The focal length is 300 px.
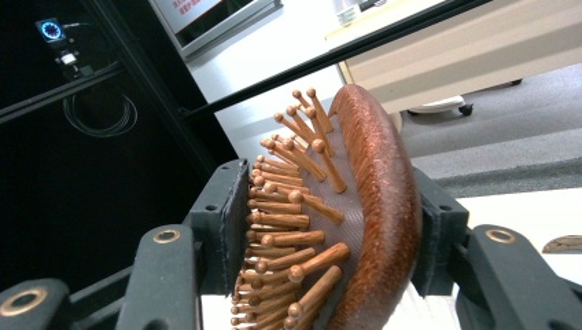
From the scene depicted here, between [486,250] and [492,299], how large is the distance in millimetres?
11

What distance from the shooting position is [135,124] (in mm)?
1344

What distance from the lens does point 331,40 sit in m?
1.189

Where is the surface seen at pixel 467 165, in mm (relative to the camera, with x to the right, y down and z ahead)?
(764, 4, 1280)

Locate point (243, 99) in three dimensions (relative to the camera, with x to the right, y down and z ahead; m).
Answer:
(-0.180, -0.252, 1.156)

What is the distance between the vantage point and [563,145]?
112.9 cm

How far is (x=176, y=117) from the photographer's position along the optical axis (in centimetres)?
136.0

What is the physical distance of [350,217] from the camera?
0.281 feet

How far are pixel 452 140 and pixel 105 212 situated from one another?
1634 millimetres

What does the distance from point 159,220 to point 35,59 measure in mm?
798

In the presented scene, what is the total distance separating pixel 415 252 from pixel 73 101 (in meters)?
1.476

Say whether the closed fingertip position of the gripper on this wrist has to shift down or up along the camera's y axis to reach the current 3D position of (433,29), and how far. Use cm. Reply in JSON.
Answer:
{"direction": "up", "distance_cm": 48.9}

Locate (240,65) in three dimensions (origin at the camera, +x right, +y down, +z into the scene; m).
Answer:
(-0.233, -0.470, 1.408)

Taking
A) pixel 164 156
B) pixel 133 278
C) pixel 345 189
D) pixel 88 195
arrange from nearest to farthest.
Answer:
pixel 133 278
pixel 345 189
pixel 88 195
pixel 164 156

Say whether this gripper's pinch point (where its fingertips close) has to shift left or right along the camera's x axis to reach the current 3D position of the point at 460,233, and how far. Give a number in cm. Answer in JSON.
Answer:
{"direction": "right", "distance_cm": 3.7}

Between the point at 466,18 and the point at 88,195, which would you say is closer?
the point at 466,18

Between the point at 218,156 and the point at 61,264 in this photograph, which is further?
the point at 218,156

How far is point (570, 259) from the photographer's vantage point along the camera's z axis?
0.694 feet

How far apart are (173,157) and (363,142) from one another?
1491mm

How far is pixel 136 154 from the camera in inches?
53.18

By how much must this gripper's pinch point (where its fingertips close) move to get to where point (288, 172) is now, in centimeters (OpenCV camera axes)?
(-0.9, -0.3, 0.7)

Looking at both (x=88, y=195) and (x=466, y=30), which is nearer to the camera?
(x=466, y=30)

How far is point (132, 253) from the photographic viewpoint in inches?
52.54

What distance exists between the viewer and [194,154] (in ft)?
4.712

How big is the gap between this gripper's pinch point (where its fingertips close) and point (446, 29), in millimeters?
1179

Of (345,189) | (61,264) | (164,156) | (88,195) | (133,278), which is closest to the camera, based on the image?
(133,278)

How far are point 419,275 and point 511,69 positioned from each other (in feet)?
4.178
